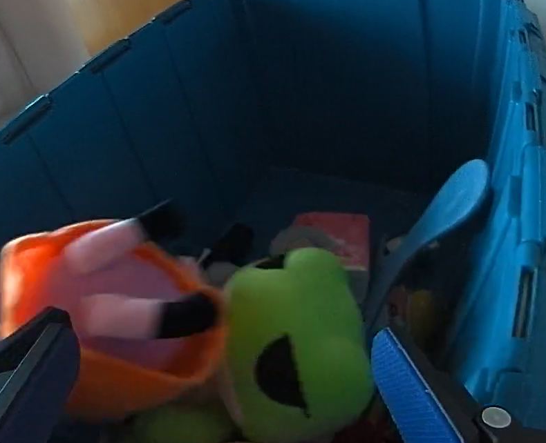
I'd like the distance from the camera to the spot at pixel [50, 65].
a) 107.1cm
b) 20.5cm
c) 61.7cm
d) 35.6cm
a
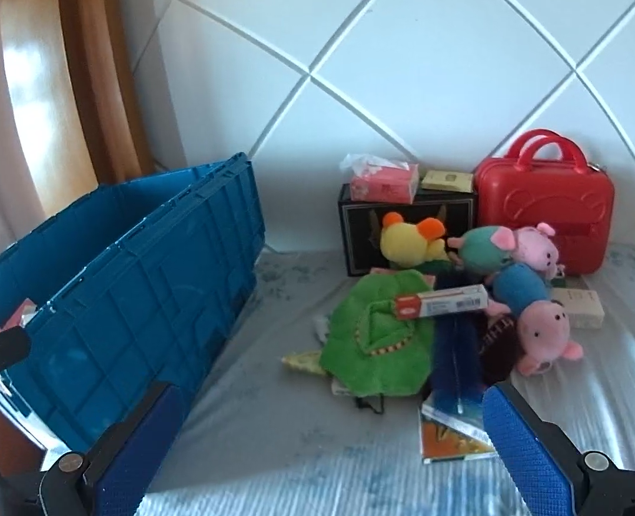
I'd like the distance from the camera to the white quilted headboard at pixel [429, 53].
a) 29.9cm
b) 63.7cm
b
